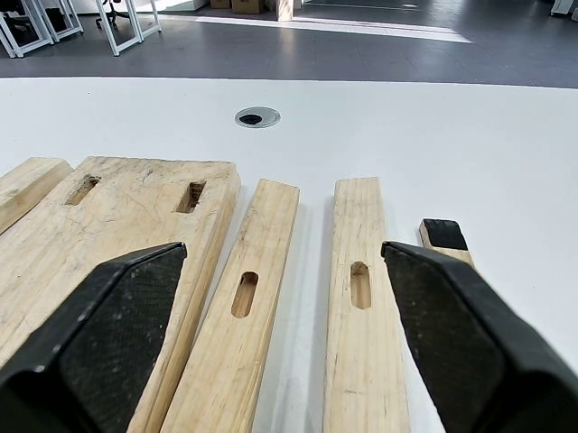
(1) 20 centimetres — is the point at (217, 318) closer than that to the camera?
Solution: Yes.
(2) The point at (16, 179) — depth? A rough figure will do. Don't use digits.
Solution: Twenty-three centimetres.
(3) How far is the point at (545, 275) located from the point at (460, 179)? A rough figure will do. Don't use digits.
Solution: Eleven centimetres.
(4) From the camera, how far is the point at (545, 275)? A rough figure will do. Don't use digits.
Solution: Nineteen centimetres.
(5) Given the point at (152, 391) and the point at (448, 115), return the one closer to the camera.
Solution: The point at (152, 391).
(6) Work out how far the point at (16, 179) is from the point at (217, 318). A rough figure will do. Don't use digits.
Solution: Twenty-three centimetres.
